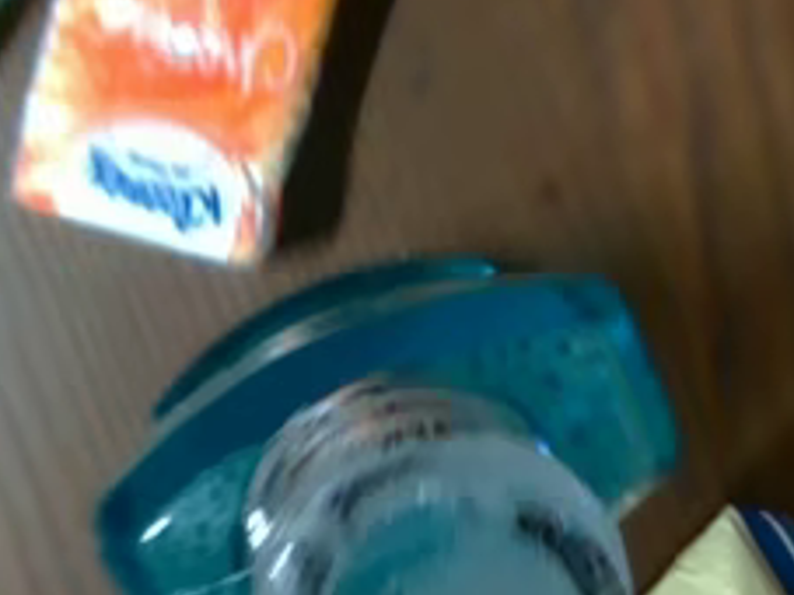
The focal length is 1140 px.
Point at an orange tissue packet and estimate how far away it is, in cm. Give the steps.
Position in the image: (194, 1)
Edges: (49, 17), (309, 89)
Size in pixels = sqrt((309 - 49)^2 + (89 - 17)^2) = 270 px
Real size: about 5.3 cm
Depth = focal length * real size / size in pixels = 1140 * 5.3 / 270 = 22.4 cm
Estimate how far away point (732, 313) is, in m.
0.261
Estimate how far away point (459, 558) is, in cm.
8.8
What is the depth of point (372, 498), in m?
0.090
